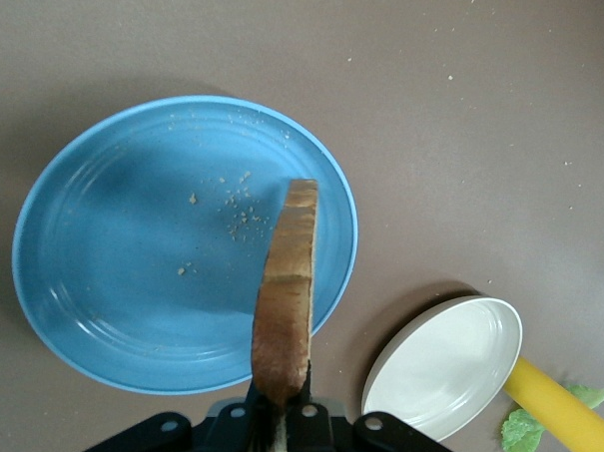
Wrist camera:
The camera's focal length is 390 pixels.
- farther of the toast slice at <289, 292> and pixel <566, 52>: pixel <566, 52>
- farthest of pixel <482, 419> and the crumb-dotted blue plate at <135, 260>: pixel <482, 419>
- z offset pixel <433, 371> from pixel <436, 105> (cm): 13.3
